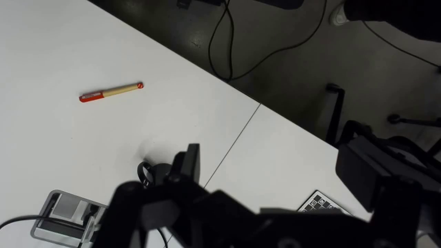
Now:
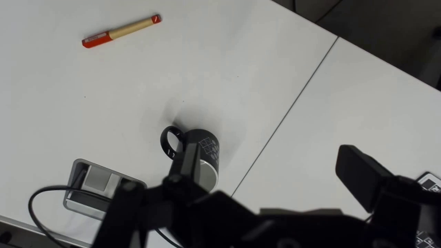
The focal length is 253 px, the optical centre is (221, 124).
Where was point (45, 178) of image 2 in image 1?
[16, 209]
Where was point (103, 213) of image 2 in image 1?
[71, 237]
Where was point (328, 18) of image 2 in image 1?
[254, 69]
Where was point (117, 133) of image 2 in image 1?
[94, 167]
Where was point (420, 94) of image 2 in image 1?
[308, 141]
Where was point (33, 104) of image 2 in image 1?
[21, 143]
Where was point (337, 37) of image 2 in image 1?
[259, 104]
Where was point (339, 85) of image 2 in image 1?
[261, 134]
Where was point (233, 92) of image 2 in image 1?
[191, 137]
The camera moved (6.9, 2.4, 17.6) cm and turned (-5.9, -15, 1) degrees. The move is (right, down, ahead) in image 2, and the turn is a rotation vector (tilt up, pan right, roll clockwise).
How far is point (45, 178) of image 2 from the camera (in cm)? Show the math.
In image 1: (16, 209)
Lens distortion: small
With the camera's turn undone = (16, 209) rotated by (5.9, 15, -1) degrees = (113, 173)
Parallax in x = 113 - 45 = 68 px
Pixels from centre = 113 - 221 = -108 px
Depth = (focal length * move right - pixels from centre * move ahead) / parallax = (253 * 6.9 - (-108) * 17.6) / 68 = (1745.7 - (-1900.8)) / 68 = 3646.5 / 68 = 53.6 cm
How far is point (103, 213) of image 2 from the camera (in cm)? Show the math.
In image 1: (71, 237)
Lens distortion: small
With the camera's turn undone = (71, 237) rotated by (5.9, 15, -1) degrees = (155, 199)
Parallax in x = 155 - 103 = 52 px
Pixels from centre = 155 - 221 = -66 px
Depth = (focal length * move right - pixels from centre * move ahead) / parallax = (253 * 6.9 - (-66) * 17.6) / 52 = (1745.7 - (-1161.6)) / 52 = 2907.3 / 52 = 55.9 cm
